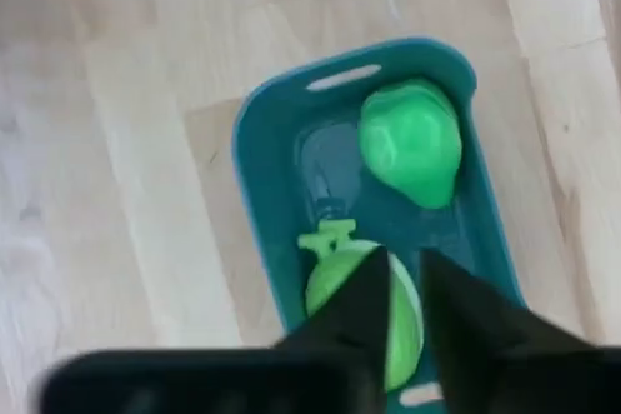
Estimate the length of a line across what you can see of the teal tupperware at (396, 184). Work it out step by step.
Real size ~ 10.1 cm
Endpoints: (250, 216), (485, 166)
Apparent size = sqrt((485 - 250)**2 + (216 - 166)**2) = 240 px
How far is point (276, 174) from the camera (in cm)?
19.2
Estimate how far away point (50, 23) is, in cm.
21.3
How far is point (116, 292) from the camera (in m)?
0.219
